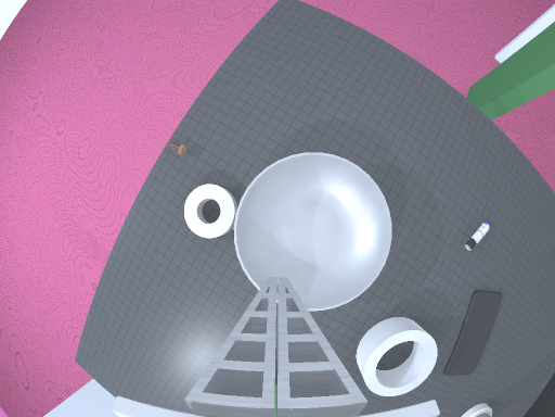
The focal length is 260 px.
[request] Roughly how far is the spot at pixel (349,143) from the spot at pixel (491,264) in the actual scene?
[reply] 0.304 m
[request] Along the viewing direction, how far away is the bowl located at (313,228)?
[reply] 0.326 m
[request] how far between the battery located at (477,237) and the bolt located at (180,150)
[reply] 0.443 m
[request] Say the depth of the bolt located at (180,150).
[reply] 0.330 m
[request] Estimate the real-world distance between the spot at pixel (144,377) and the bowl located at (313,228).
[reply] 0.381 m
[request] Work out how far the phone located at (474,332) is from the camera's viewpoint.
[reply] 0.300 m
[request] Check whether the distance from the camera to the battery located at (477,237) is below 0.7 m. Write 1 for yes and 0 for no.
[reply] 1
[request] From the camera, how far is the spot at pixel (144,377)?
[reply] 0.340 m
